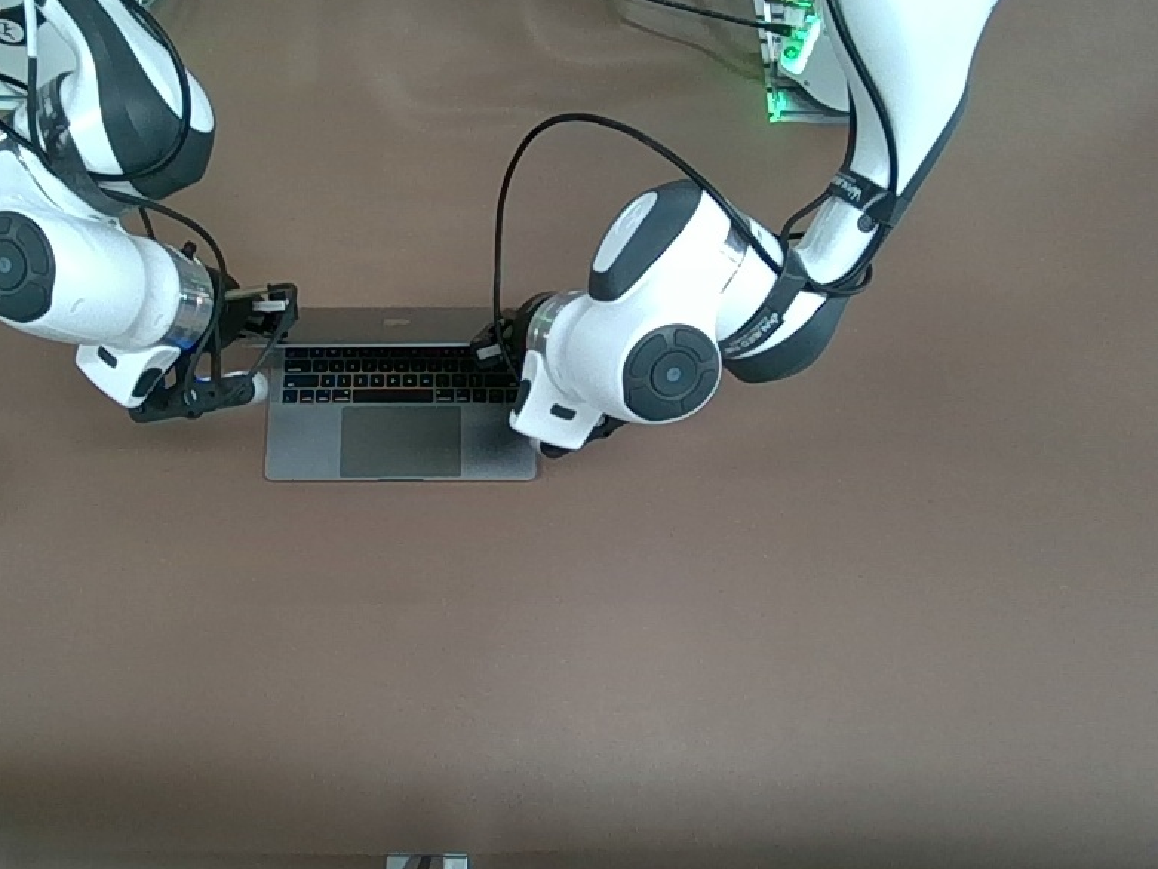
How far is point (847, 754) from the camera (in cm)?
99.6
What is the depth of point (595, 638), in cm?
103.6
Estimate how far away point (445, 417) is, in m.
1.10
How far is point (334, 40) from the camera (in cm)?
127.0
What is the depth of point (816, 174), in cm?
121.4
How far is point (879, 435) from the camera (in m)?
1.11
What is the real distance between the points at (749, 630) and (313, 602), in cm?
47.0
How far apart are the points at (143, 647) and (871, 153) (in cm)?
83.0
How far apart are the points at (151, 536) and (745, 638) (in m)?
0.66
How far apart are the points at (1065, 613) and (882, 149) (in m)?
0.65
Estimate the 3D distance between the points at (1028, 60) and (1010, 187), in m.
0.21
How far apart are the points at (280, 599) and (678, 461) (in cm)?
47.1
